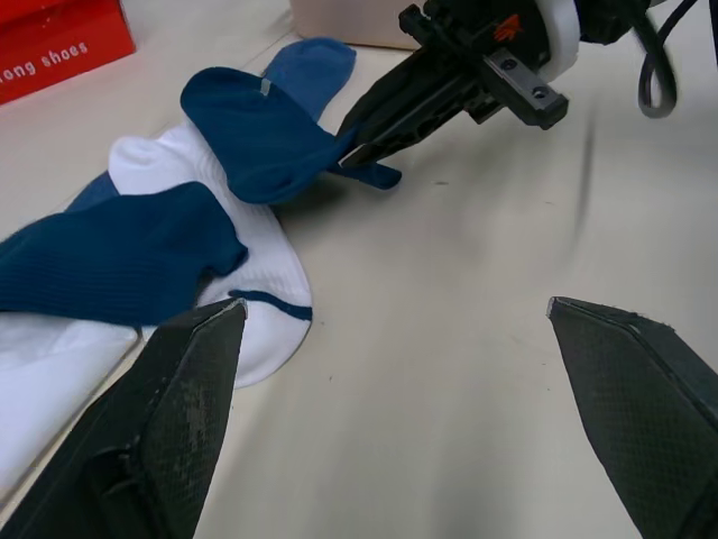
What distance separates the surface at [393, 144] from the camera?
From the viewpoint of this photo, the surface at [393, 144] is 0.223 meters away.
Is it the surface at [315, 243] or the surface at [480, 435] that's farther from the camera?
Of the surface at [315, 243] and the surface at [480, 435], the one sitting further away is the surface at [315, 243].
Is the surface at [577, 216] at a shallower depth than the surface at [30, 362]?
No.
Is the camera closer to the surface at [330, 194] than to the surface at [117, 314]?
No.
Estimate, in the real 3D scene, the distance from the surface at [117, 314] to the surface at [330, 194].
The surface at [117, 314] and the surface at [330, 194] sit about 0.138 meters from each other.
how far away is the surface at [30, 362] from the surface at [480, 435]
Measured point to point, the surface at [480, 435] and the surface at [30, 362] are 0.195 meters apart.
